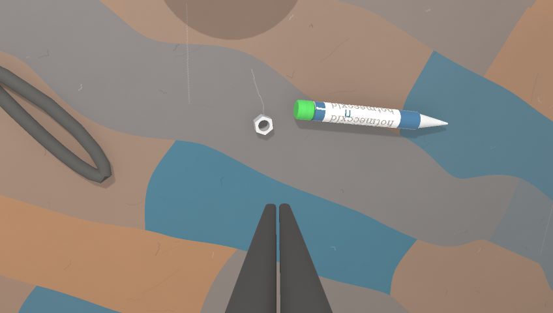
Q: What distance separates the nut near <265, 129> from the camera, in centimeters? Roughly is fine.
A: 28 cm.
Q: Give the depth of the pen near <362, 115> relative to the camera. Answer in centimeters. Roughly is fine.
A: Roughly 28 cm.
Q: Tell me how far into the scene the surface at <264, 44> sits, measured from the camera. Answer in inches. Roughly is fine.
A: The camera is 10 in from the surface at <264, 44>.
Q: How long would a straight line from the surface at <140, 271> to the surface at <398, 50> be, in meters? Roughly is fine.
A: Looks like 0.20 m.
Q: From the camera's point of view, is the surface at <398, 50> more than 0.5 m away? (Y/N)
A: N
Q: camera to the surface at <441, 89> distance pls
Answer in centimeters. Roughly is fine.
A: The surface at <441, 89> sits about 30 cm away.
